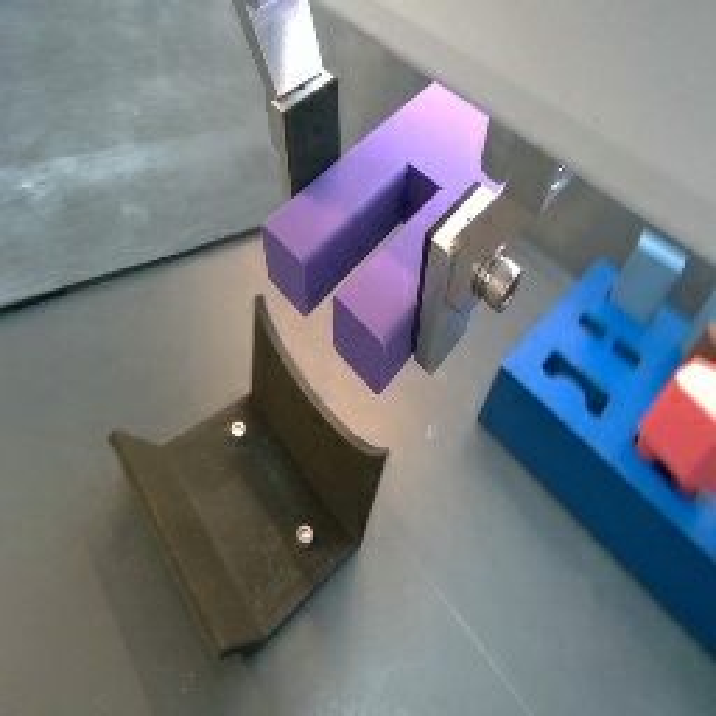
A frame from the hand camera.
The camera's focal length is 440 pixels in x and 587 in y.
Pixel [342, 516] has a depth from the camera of 0.280m.
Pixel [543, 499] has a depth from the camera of 0.337m.
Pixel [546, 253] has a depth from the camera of 0.565m.
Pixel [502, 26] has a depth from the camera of 0.068m.
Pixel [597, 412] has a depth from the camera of 0.354m.
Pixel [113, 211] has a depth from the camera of 0.379m.
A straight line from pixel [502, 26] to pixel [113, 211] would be 0.392m long.
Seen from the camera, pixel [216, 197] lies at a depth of 0.437m.
